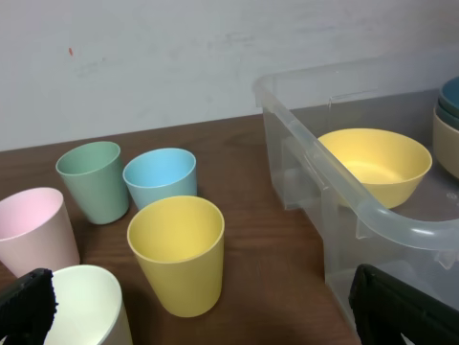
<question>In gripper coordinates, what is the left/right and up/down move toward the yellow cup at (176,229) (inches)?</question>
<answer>Aligning the claw with the yellow cup at (176,229) in gripper coordinates takes 0.7 in left and 3.9 in down.</answer>
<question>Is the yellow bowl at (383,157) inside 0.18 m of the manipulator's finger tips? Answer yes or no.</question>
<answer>No.</answer>
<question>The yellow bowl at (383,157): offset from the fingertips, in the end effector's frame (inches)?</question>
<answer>It's 8.7 in right, 2.8 in down and 10.4 in forward.</answer>
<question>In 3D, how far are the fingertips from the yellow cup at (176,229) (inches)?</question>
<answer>7.5 in away.</answer>
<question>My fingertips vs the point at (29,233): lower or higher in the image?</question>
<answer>The fingertips are lower in the image.</answer>
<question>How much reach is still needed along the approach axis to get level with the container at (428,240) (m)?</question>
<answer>About 0.043 m, forward only.</answer>
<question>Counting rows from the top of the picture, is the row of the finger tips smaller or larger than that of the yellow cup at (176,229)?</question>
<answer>The row number is larger for the finger tips.</answer>
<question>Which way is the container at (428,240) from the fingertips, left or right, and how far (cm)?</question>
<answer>10.8 cm right.</answer>
